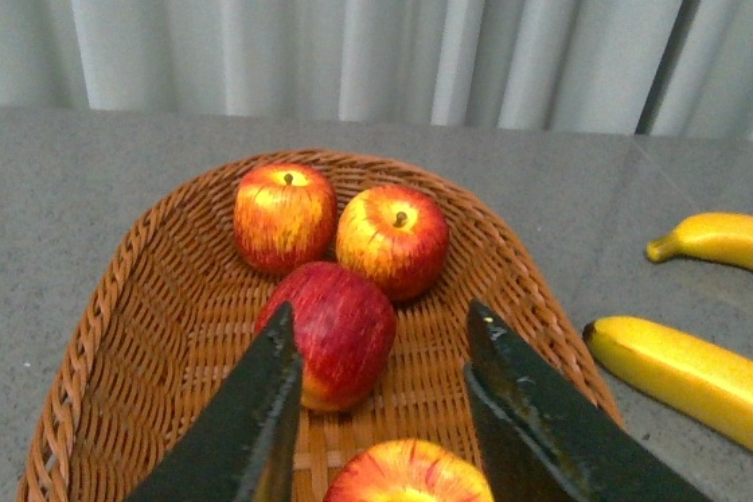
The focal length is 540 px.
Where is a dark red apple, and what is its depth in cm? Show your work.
Location: (335, 333)
Opposite edges: (295, 271), (370, 390)
Span in pixels = sqrt((370 - 295)^2 + (390 - 271)^2) = 141 px
Physical span ≈ 6.8 cm
Distance = focal length * physical span / span in pixels = 540 * 6.8 / 141 = 26.0 cm
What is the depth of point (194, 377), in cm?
29.9
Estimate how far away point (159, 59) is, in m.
0.626
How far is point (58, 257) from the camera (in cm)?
40.2
